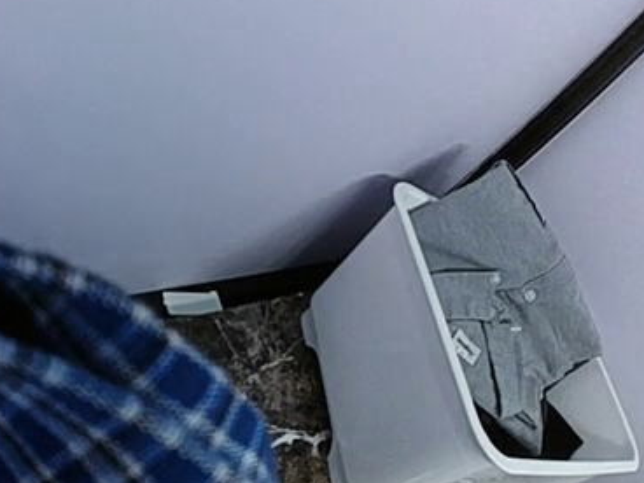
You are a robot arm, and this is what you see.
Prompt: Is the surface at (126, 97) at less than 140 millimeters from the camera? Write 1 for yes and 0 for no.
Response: 0

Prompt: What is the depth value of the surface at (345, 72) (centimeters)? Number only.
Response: 39.4

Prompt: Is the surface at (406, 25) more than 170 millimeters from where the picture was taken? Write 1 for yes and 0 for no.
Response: 1

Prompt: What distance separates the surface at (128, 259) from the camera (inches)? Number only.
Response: 17.5

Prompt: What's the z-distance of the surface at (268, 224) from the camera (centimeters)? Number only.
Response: 53.3

